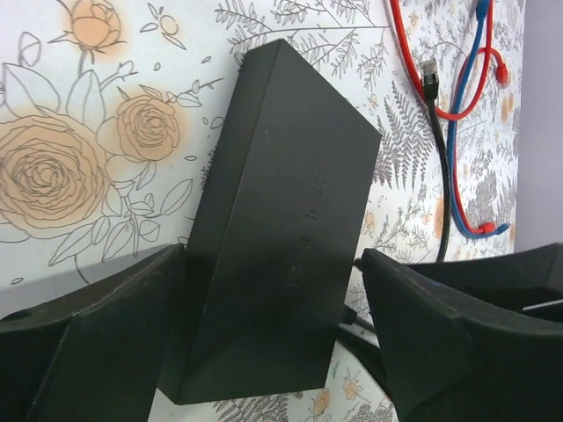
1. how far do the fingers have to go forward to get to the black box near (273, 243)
7 mm
